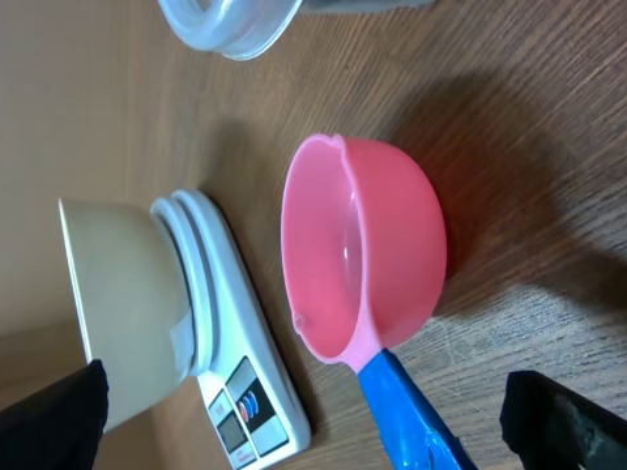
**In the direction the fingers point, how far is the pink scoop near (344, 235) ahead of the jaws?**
About 8.2 centimeters, forward only.

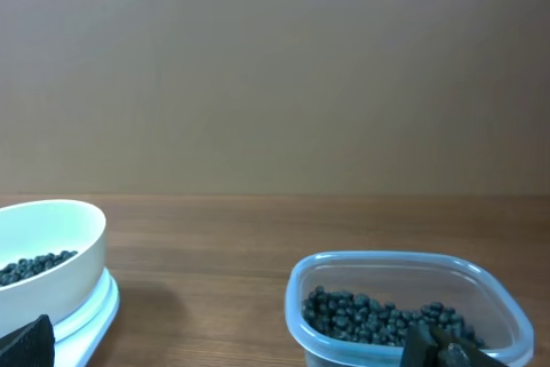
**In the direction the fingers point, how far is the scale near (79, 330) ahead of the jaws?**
About 18.3 centimeters, forward only.

